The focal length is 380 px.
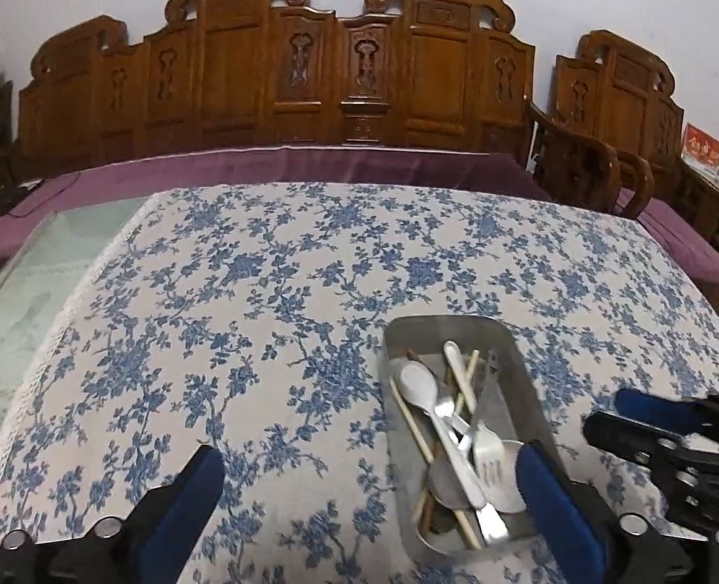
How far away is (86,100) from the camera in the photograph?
1.084 metres

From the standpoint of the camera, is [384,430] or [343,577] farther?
[384,430]

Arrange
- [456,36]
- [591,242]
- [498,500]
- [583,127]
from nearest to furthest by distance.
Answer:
[498,500], [591,242], [456,36], [583,127]

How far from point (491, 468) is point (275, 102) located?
4.170ft

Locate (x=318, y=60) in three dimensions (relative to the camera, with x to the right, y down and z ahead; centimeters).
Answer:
(-14.4, -79.7, 112.3)

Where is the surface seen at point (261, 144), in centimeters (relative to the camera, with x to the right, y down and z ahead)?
(-33.8, -52.1, 123.0)

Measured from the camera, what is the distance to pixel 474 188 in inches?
39.71

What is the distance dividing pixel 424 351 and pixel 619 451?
24.2 cm

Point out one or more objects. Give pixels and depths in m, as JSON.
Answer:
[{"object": "metal tray", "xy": [520, 378], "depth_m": 0.310}, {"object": "flowered cloth", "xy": [261, 317], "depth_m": 0.405}, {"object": "white spoon", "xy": [418, 385], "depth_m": 0.315}, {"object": "white fork", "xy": [488, 459], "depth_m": 0.265}]

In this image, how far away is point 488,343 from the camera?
359mm

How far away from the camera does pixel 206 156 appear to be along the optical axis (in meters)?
1.139

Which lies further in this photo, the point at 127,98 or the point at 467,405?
the point at 127,98

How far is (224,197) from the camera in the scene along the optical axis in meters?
0.625

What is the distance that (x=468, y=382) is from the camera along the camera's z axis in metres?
0.328

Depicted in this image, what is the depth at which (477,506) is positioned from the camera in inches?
9.20

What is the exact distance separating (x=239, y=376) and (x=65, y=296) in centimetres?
33.0

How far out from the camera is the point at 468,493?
242mm

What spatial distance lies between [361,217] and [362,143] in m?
0.767
